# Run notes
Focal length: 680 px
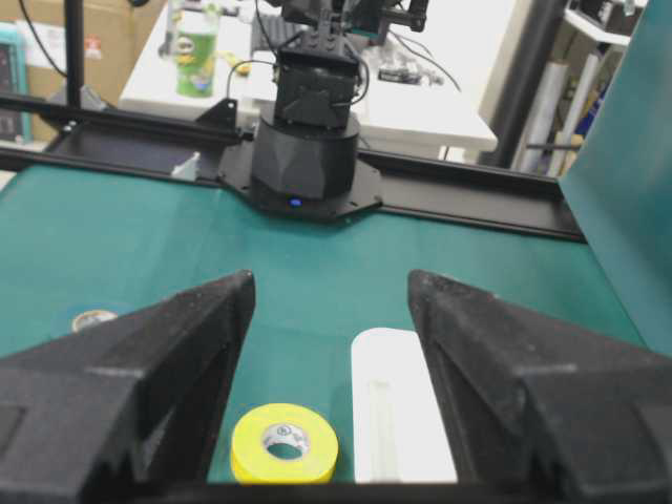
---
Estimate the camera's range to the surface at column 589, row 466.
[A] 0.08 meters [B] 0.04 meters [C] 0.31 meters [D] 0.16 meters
A

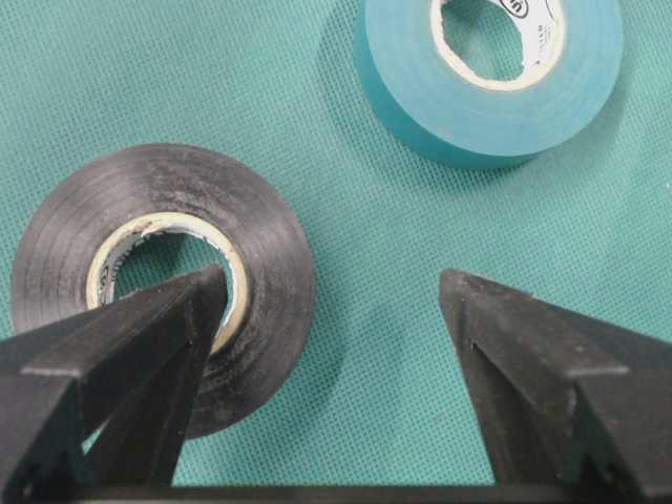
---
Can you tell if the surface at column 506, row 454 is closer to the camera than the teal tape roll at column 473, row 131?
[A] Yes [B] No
A

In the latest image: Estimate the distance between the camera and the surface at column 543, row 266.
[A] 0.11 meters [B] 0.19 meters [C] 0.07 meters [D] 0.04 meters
B

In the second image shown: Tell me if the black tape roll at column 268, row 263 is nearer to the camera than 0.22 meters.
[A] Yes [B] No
A

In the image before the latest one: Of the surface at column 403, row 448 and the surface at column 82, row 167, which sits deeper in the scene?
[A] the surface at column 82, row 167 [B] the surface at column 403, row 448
A

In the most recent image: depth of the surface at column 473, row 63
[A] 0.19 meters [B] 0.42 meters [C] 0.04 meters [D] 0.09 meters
A

